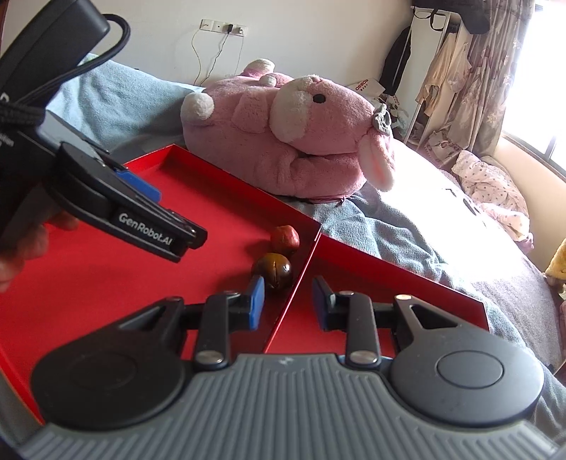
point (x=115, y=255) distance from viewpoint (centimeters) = 21.1
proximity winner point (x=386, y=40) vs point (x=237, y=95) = point (x=237, y=95)
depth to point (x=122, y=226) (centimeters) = 10.2
